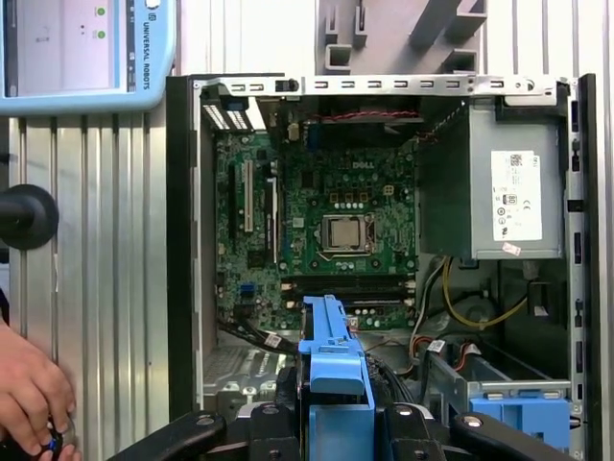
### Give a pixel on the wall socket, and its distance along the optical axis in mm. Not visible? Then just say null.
null

### What depth would a depth sensor at the camera report for the processor socket (mm)? Leave out the unit. Not visible? Then just say null.
462

